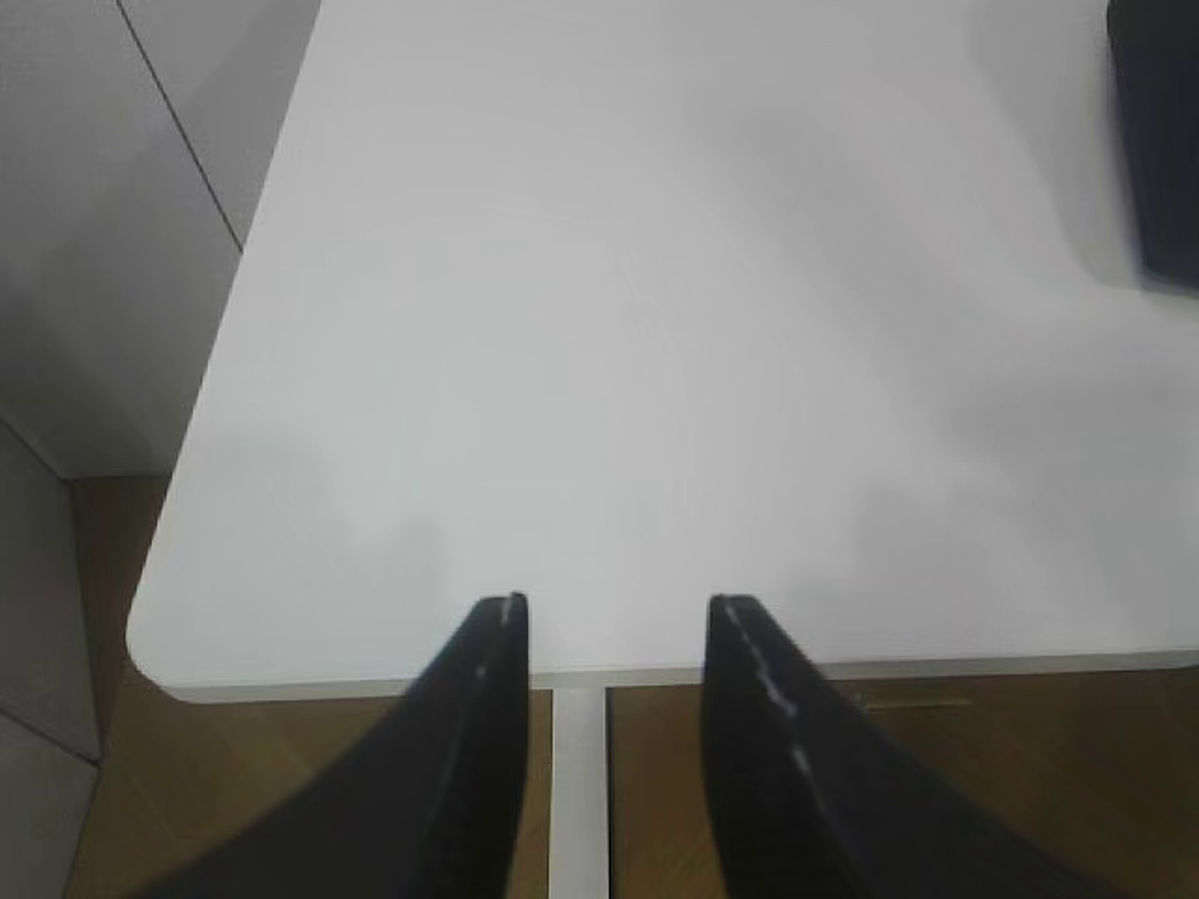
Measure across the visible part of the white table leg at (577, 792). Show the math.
Actual span ≈ 6.0 cm
Opposite edges: (553, 792), (606, 792)
Span in pixels = 606 − 553 = 53 px
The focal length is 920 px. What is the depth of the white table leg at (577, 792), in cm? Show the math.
Distance = focal length × actual span / span in pixels = 920 × 6.0 / 53 = 104.2 cm
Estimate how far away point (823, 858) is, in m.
0.07
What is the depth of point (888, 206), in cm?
47.6
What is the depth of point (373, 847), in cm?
6.6
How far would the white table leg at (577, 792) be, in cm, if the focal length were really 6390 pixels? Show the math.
Distance = focal length × actual span / span in pixels = 6390 × 6.0 / 53 = 723.4 cm
